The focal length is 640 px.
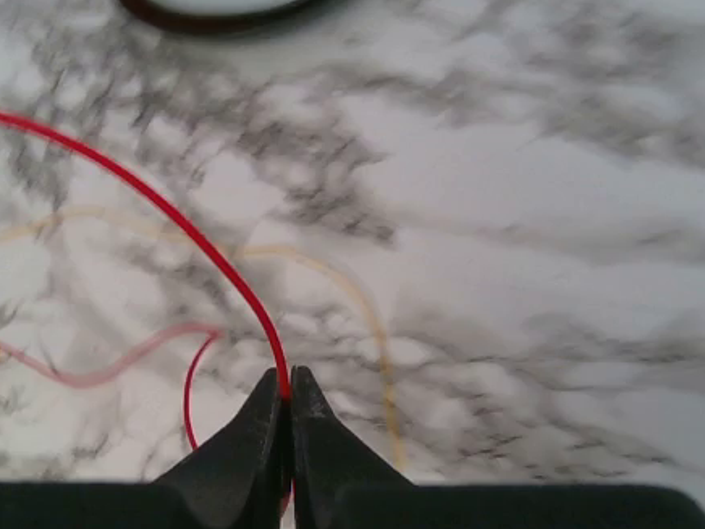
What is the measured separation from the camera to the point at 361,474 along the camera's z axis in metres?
0.09

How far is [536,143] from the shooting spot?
0.34 m

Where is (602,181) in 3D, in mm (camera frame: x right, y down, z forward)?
(121, -40, 323)

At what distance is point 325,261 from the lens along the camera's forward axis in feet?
1.07

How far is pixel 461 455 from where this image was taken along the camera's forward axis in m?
0.27

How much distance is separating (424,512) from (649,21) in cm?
39.7

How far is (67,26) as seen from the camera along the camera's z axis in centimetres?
45.8

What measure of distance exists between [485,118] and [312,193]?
101 mm

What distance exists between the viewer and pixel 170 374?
1.007 feet

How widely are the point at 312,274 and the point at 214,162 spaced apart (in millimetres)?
100

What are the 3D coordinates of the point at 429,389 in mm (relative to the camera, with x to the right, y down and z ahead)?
(34, 56, 284)

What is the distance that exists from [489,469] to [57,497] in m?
0.25

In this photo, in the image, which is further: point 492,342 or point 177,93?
point 177,93

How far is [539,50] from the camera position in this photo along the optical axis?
37.1 centimetres

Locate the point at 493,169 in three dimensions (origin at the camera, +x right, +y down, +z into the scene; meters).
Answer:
(0.072, -0.048, 0.336)

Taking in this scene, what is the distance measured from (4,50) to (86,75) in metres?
0.09

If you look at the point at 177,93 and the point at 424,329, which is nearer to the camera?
the point at 424,329

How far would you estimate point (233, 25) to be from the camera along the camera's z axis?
386 mm

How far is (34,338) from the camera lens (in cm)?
33.0

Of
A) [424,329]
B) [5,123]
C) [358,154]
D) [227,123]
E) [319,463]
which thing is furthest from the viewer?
[5,123]

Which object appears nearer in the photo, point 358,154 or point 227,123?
point 358,154

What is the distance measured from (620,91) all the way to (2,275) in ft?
1.17

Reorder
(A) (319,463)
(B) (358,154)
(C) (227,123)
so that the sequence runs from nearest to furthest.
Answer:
(A) (319,463) → (B) (358,154) → (C) (227,123)
